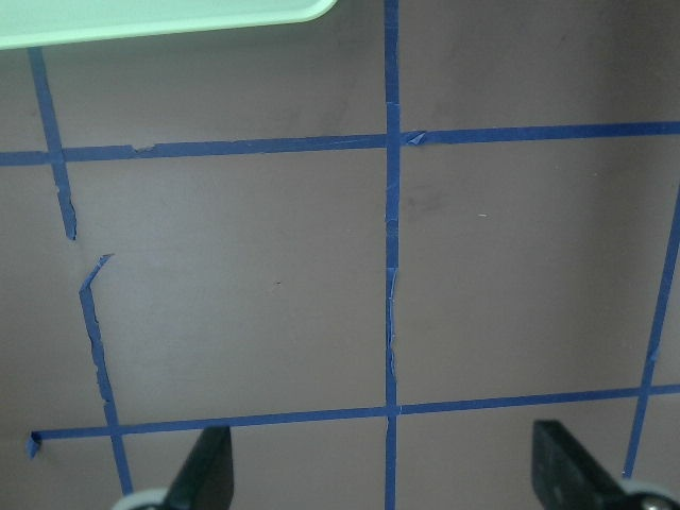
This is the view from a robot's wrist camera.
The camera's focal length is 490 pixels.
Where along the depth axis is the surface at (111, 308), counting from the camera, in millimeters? Close to 392 mm.
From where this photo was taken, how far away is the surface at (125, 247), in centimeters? Somewhere near 37.7 cm.
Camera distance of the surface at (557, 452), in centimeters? Somewhere near 12.8 cm.
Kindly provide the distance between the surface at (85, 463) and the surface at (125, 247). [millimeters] About 211 mm.
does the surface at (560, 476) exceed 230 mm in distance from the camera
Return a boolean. false
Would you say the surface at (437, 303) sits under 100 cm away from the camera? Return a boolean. true
